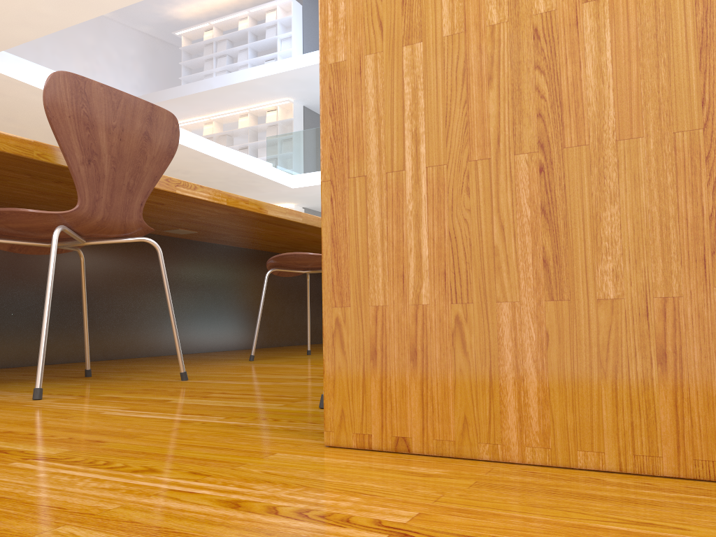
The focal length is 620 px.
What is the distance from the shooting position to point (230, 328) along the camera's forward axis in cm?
328

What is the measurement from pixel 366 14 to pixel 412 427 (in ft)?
1.56

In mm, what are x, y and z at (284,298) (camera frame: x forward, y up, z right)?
(3733, -183, -444)

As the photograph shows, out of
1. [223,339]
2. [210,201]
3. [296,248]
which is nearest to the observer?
[210,201]

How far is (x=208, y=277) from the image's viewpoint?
10.3 feet

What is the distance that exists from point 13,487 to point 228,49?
13.1 meters

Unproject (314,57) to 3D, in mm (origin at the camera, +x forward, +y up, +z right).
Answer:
(10156, 3453, -704)

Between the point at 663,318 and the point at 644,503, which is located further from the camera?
the point at 663,318

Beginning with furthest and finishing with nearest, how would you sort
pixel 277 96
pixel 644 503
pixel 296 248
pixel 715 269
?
pixel 277 96, pixel 296 248, pixel 715 269, pixel 644 503

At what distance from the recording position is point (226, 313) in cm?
325

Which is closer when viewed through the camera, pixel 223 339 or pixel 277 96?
pixel 223 339

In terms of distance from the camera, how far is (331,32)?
0.75m

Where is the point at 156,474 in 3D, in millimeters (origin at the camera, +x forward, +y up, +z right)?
(600, -199, -195)

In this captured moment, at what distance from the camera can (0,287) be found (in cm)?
219

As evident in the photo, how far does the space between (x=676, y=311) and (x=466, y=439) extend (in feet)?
0.78

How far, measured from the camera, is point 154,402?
1156 mm

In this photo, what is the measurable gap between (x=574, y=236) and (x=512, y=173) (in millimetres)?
90

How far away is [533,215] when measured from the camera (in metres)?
0.62

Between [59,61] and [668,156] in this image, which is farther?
[59,61]

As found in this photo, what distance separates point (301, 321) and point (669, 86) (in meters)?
3.41

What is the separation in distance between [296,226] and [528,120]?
2.11 metres

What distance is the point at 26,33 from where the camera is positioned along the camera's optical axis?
5605 mm

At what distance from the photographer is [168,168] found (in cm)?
928
